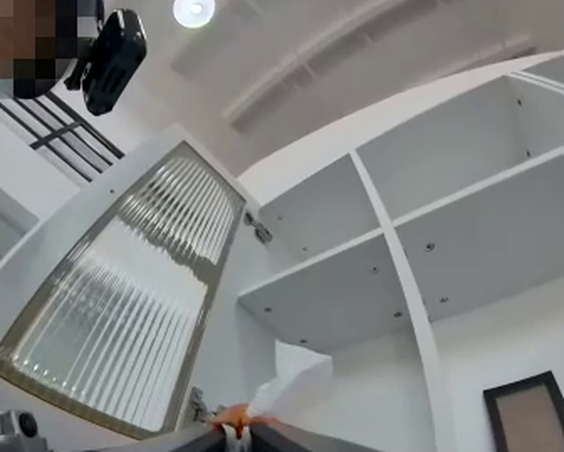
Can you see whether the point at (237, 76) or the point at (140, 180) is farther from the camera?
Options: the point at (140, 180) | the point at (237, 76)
the point at (237, 76)

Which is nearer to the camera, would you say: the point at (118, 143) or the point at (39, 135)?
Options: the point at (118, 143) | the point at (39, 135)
the point at (39, 135)

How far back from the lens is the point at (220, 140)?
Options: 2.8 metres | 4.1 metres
4.1 metres

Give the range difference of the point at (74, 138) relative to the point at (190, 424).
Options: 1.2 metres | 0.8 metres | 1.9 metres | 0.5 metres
1.9 metres

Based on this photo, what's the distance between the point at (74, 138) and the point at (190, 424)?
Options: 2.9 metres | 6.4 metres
2.9 metres

